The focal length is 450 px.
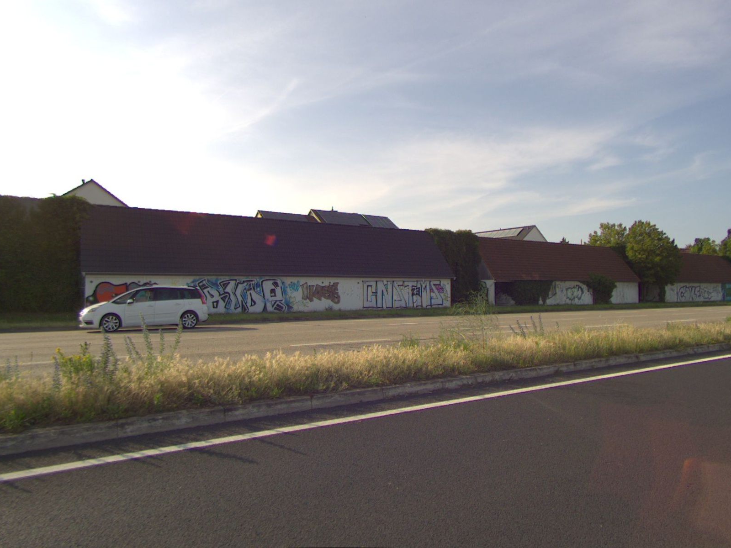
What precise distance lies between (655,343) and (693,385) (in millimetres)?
3345

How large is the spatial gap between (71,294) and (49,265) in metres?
1.96

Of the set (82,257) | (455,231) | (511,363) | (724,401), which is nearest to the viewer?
(724,401)

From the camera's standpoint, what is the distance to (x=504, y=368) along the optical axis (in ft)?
23.1

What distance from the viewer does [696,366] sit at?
8.20m

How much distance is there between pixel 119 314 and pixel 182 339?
5.73 m

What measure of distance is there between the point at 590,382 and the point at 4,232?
2884cm

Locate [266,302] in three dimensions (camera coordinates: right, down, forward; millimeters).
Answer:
(-6619, 1810, 29645)

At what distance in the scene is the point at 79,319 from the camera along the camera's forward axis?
62.9ft

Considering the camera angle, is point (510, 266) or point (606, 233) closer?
point (510, 266)

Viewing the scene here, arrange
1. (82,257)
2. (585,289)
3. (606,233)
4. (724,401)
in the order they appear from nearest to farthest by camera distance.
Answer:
(724,401) < (82,257) < (585,289) < (606,233)

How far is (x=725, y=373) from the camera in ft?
25.3

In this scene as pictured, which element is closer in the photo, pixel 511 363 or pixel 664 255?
pixel 511 363

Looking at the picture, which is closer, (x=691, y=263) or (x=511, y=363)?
(x=511, y=363)

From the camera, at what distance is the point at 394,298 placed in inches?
1400

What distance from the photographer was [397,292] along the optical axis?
35.7m

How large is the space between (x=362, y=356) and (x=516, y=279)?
39.4 m

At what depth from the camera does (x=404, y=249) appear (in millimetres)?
37679

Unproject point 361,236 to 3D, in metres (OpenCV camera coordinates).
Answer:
(-0.35, -2.93, 36.19)

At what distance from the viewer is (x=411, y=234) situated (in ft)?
130

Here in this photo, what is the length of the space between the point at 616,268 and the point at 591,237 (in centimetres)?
743

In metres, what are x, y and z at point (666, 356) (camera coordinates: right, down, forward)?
(5.84, 1.54, 9.07)

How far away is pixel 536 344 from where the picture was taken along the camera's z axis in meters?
7.91
